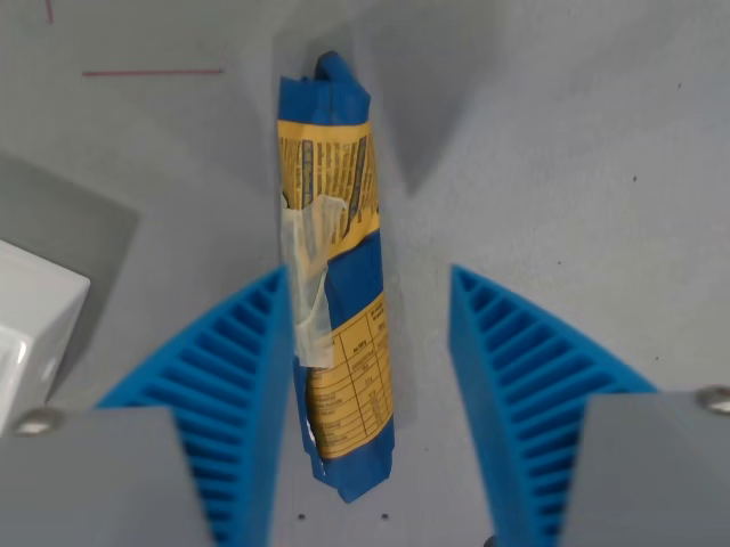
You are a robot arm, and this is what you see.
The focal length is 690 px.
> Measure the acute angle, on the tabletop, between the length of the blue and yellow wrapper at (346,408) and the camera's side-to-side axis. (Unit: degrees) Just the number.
86
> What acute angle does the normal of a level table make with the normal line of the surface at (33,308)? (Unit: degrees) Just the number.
89
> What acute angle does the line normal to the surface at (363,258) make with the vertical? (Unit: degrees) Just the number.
53
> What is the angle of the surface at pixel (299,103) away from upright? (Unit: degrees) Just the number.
41
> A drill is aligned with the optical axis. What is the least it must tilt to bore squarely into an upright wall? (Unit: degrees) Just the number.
66
